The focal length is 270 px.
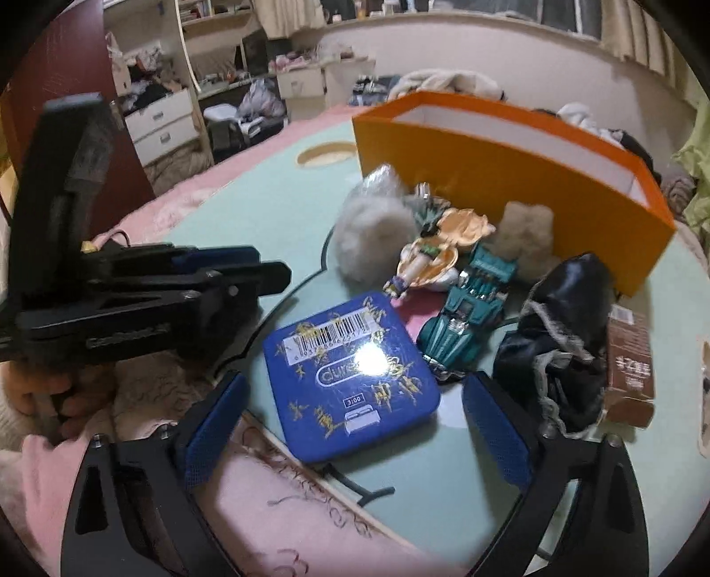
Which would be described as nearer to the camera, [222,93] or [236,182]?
[236,182]

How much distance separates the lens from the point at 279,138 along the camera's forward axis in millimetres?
931

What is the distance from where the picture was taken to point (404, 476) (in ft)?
0.308

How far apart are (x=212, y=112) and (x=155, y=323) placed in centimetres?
187.7

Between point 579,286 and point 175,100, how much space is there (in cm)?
202.6

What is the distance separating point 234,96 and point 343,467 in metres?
2.111

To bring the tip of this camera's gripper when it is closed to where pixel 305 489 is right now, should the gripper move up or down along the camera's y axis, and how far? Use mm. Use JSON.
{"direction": "down", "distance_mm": 48}

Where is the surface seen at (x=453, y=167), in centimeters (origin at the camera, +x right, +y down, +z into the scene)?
(6.4, -8.3, 15.3)

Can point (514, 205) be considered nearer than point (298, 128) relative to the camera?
Yes

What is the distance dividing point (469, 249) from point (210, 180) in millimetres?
832

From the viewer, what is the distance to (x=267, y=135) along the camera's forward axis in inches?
51.96

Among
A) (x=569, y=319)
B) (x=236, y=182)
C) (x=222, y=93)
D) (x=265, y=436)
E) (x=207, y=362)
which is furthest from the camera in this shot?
(x=222, y=93)

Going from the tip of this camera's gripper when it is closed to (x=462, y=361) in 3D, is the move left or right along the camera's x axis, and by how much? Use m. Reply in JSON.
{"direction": "right", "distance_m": 0.046}

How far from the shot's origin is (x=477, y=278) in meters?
0.125

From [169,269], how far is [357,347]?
0.130 m

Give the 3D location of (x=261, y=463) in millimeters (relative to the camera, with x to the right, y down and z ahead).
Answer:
(-42, 76, 103)

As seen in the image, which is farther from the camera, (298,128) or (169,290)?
(298,128)

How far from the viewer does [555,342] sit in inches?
3.29

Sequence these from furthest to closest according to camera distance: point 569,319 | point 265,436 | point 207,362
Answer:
point 207,362 → point 265,436 → point 569,319

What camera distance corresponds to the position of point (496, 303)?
115 mm

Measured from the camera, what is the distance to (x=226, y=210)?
250mm

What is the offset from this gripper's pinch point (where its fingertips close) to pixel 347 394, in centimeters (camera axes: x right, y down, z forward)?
(-0.3, 0.0, -2.9)

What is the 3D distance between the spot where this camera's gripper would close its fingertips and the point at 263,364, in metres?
0.049

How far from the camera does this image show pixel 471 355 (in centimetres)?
11.1

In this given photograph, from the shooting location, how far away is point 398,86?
3.096 feet

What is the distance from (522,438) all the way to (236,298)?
0.423ft

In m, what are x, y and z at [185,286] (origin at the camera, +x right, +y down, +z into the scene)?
(-0.070, -0.005, 0.099)
